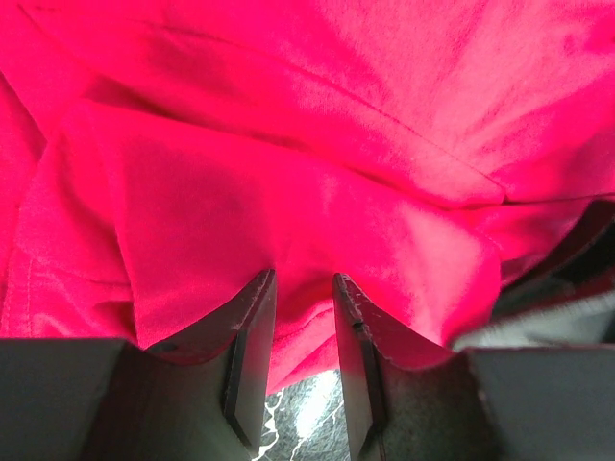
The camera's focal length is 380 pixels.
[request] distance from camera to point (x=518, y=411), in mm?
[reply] roughly 31 mm
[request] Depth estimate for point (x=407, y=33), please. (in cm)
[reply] roughly 13.4 cm
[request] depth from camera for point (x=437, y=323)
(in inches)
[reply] roughly 7.4 in
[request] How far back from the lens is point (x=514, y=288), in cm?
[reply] roughly 19.6 cm
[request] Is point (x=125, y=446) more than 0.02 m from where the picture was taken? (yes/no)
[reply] yes
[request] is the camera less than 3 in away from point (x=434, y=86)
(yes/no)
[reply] no
